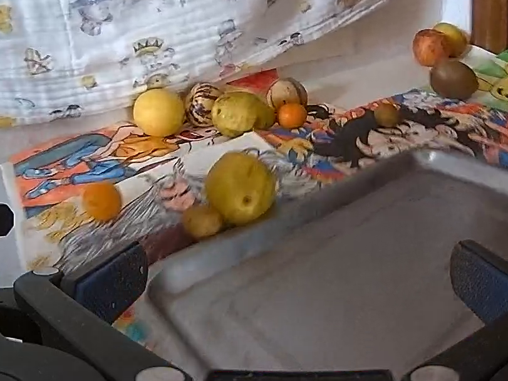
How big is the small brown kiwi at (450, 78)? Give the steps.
Actual span ≈ 6.4 cm
Opposite edges: (431, 68), (476, 91)
Apparent span = sqrt((476 - 431)^2 + (91 - 68)^2) = 51 px
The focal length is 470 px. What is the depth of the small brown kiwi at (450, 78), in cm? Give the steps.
Depth = focal length * actual span / apparent span = 470 * 6.4 / 51 = 59.0 cm
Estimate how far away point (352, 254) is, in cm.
30.9
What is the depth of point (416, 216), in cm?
34.2
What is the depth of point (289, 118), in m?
0.512
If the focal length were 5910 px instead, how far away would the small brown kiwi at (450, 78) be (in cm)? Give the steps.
Depth = focal length * actual span / apparent span = 5910 * 6.4 / 51 = 741.6 cm
